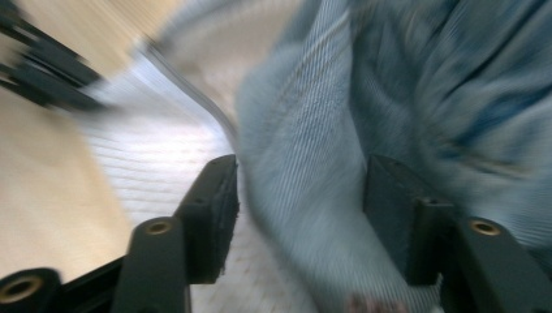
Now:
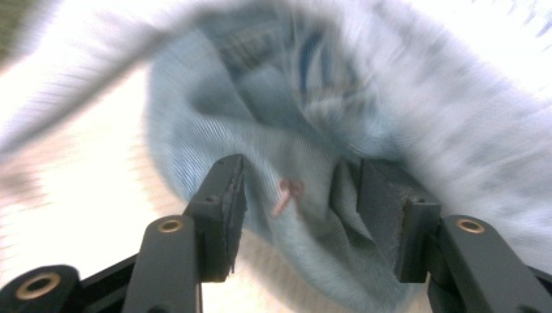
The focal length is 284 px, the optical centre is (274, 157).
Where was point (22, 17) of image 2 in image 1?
out of view
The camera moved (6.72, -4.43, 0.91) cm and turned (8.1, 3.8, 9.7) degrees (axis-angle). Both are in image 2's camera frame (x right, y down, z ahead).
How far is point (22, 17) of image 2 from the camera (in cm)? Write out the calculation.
Match in image 1: out of view, so can't triangulate
Depth by eye ≈ 20.9 cm
